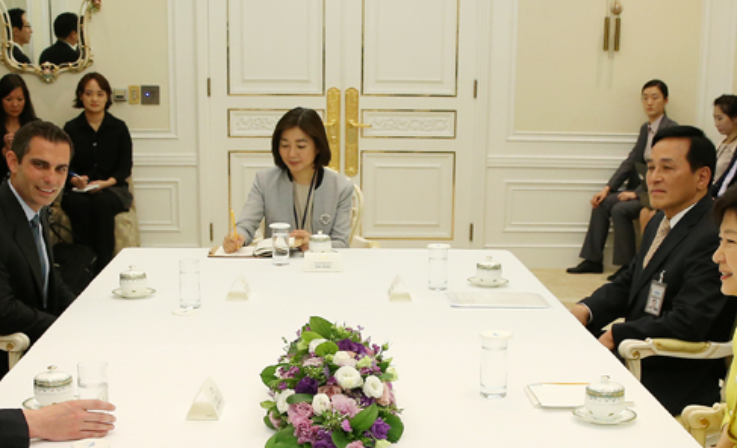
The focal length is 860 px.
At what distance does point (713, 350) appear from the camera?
2.68 m

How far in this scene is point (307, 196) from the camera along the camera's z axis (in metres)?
3.98

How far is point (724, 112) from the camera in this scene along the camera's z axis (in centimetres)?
576

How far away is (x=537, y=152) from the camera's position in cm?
619

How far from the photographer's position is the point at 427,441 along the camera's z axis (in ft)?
5.54

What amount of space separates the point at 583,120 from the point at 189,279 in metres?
4.26

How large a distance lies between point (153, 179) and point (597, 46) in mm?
3233

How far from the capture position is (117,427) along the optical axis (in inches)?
67.6

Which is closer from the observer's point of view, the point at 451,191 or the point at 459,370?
the point at 459,370

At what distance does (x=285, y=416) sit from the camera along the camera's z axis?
1.66 meters

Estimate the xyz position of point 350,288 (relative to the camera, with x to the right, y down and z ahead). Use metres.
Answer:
(-0.06, 0.22, 2.90)

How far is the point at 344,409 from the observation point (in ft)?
5.13

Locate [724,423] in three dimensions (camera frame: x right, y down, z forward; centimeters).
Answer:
(86, 48, 215)

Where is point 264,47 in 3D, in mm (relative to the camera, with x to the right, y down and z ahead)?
(-720, -1216, 5906)

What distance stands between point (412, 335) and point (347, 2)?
3.96 meters

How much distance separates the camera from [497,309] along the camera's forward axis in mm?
2665

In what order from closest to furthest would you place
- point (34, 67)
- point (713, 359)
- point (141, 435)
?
point (141, 435) → point (713, 359) → point (34, 67)

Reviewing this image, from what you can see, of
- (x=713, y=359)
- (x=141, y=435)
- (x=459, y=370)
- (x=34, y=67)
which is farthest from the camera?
(x=34, y=67)

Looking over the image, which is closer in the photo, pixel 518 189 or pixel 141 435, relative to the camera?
pixel 141 435

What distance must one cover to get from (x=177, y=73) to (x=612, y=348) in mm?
3965

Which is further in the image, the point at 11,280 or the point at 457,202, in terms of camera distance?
the point at 457,202

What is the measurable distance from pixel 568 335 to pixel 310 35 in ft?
13.0

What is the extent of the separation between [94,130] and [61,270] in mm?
1080
